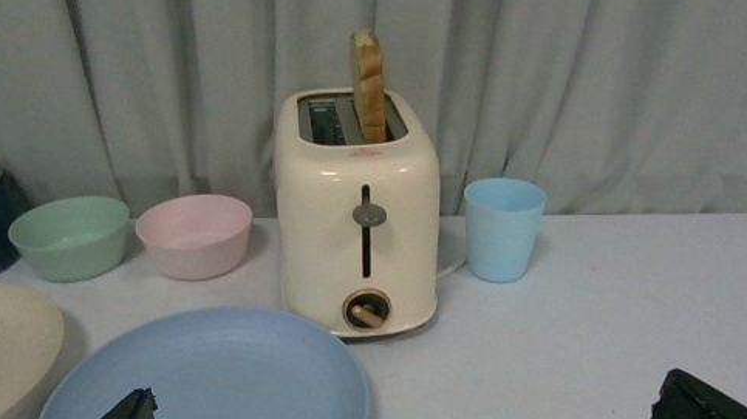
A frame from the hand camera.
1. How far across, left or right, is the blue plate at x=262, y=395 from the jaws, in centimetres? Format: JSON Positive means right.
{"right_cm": -6.1}
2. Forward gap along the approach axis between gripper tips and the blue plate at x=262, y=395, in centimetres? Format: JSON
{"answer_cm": 27.7}
